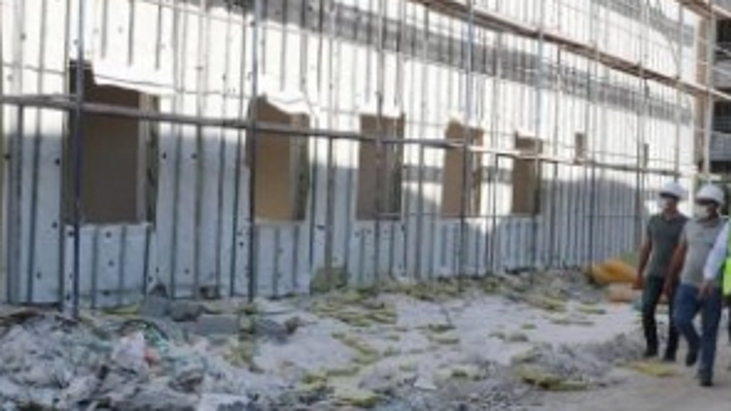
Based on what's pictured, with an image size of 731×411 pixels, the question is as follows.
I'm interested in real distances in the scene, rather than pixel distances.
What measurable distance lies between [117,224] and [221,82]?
6.79 ft

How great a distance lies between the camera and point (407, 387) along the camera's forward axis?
9045mm

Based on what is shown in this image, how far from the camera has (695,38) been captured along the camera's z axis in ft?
99.9

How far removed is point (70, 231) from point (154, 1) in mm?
2539

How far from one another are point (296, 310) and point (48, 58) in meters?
3.64

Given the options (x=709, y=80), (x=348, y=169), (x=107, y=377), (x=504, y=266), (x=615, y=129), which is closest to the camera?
(x=107, y=377)

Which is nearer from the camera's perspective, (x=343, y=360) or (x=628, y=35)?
(x=343, y=360)

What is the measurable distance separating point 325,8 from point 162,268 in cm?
430

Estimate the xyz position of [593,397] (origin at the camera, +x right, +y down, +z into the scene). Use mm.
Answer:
(1782, 1503, 9491)

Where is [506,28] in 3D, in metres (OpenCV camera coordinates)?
(2.16, -2.71, 18.76)

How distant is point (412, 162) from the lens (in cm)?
1734

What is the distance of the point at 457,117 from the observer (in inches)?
728

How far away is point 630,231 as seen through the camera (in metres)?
25.8

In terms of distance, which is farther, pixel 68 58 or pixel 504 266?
pixel 504 266

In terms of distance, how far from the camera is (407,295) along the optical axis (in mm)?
15250

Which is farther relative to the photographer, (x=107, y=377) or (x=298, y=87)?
(x=298, y=87)

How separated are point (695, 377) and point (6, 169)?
6.40 m

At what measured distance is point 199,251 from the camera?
522 inches

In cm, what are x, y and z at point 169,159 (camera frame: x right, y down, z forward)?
(-206, -48, 1282)

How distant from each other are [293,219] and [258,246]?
0.94 meters

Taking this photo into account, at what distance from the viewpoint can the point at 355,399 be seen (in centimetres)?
826

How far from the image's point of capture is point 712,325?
10.0 m

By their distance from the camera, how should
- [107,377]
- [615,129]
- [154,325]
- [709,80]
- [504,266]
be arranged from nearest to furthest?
[107,377] → [154,325] → [504,266] → [615,129] → [709,80]
